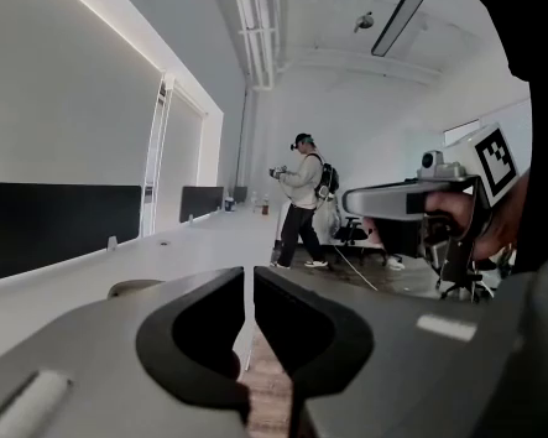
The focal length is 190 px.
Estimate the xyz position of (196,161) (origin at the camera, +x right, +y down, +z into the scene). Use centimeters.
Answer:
(-77.4, -55.6, 168.3)

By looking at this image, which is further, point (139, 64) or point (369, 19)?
point (369, 19)

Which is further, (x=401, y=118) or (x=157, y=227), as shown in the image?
(x=401, y=118)

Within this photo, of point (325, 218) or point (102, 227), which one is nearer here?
point (102, 227)

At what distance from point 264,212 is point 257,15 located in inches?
85.79

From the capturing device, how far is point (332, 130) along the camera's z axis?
3.11 m

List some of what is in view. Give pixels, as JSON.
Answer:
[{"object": "glasses case", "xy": [131, 288]}]

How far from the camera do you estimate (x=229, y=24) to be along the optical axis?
1359 millimetres

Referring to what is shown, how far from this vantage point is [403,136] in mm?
3134

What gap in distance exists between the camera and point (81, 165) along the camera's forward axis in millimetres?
505

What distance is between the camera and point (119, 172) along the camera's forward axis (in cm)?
73.9

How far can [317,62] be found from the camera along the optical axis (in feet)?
8.99

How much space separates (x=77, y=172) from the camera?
1.627 ft

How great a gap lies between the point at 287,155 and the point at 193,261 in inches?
112.69

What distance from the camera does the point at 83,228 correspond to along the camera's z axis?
434 mm

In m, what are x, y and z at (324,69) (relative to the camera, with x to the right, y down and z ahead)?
(1.090, -2.837, 2.884)

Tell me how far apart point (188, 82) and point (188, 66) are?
155 mm

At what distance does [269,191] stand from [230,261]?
2.63 meters
